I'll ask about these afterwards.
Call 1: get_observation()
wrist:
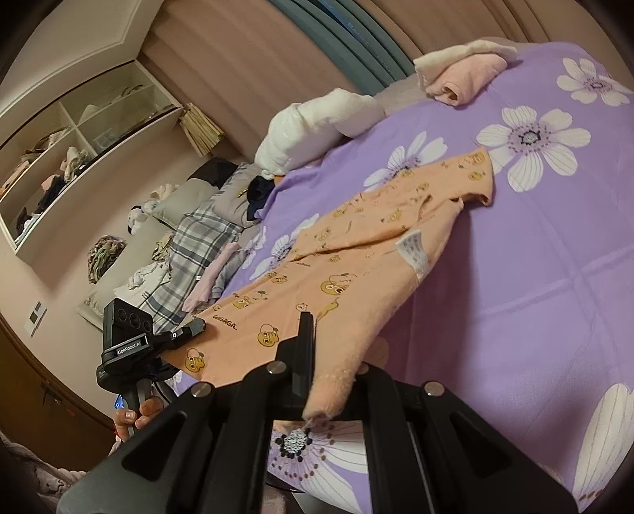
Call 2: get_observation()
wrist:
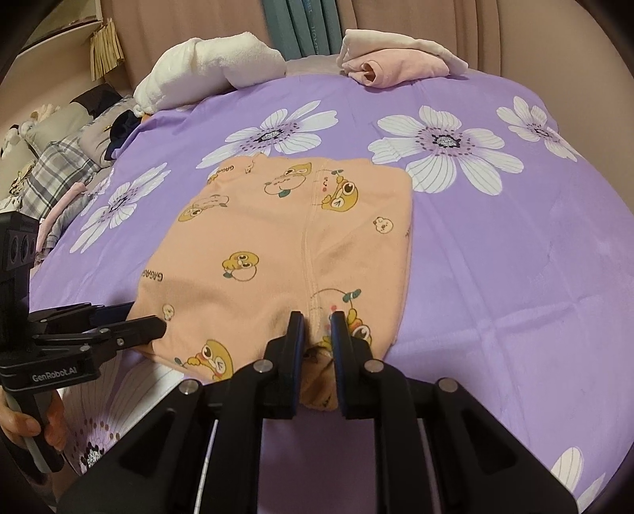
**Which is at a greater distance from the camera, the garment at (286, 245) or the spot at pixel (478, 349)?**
garment at (286, 245)

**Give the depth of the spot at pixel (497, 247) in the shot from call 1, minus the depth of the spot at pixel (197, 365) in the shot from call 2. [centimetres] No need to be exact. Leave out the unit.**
8

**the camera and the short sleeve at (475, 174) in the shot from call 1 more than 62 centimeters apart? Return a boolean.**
false

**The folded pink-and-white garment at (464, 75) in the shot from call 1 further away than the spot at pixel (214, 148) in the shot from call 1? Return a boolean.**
false

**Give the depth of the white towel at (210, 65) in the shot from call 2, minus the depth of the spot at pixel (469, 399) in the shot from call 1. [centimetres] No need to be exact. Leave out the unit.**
27

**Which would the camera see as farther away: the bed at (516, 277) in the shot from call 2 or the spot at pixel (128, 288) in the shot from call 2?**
spot at pixel (128, 288) in the shot from call 2

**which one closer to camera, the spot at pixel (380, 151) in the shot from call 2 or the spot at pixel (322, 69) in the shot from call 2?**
spot at pixel (380, 151) in the shot from call 2

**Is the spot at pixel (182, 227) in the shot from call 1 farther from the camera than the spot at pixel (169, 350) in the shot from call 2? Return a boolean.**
true

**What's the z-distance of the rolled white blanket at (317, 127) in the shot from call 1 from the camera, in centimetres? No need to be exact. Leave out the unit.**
64

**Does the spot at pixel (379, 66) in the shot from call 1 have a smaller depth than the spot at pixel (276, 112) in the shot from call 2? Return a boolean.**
false

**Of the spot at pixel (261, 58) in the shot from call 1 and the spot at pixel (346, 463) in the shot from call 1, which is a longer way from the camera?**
spot at pixel (261, 58) in the shot from call 1

